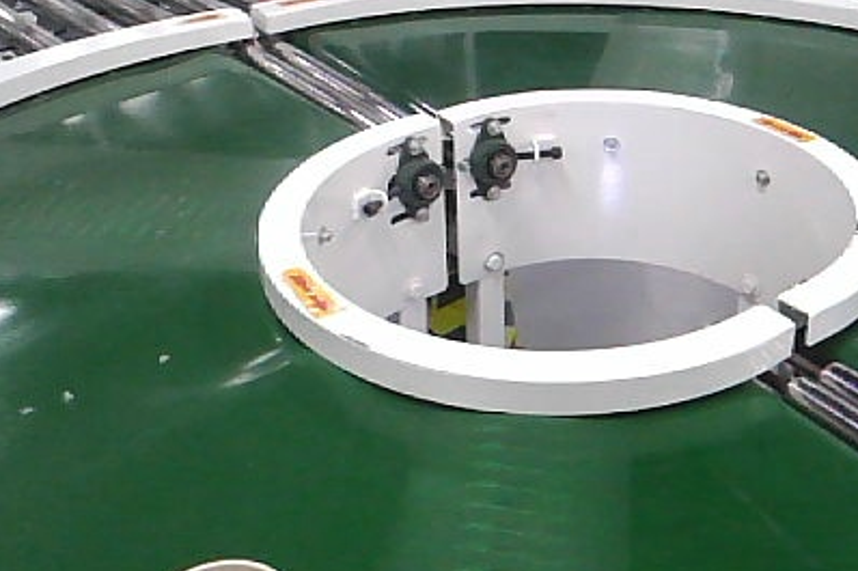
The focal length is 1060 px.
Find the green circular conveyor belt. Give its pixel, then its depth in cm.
(74, 380), 88.2 cm
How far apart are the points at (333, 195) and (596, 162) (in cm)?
37.1
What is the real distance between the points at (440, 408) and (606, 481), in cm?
14.7
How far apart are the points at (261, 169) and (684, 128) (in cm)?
50.9
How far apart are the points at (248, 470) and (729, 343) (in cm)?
38.0
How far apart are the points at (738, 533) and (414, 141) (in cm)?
65.7
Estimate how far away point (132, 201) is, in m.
1.178
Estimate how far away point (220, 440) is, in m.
0.806
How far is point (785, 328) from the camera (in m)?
0.873
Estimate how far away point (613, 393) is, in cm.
80.8
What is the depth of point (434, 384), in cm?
82.6
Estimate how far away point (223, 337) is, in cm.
93.9
